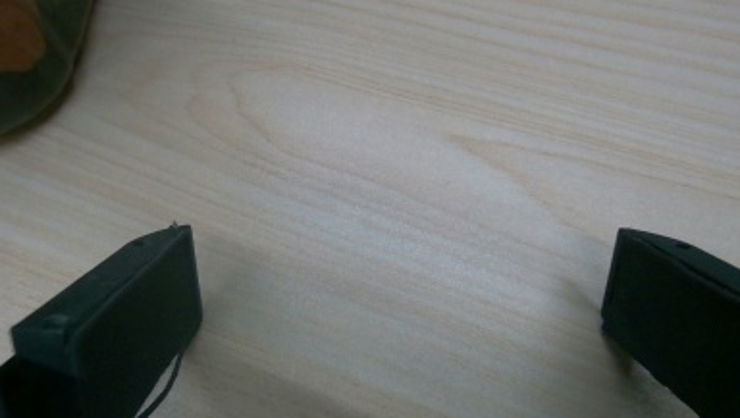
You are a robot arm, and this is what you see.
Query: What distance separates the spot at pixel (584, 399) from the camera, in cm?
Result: 9.0 cm.
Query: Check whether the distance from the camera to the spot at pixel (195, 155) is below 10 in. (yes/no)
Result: Yes.
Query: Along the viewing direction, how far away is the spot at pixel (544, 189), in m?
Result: 0.115 m.
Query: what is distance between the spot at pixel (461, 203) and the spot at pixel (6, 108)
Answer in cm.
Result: 13.4 cm.
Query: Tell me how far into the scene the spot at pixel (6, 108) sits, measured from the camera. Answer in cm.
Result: 12.0 cm.
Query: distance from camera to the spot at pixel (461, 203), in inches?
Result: 4.4 in.
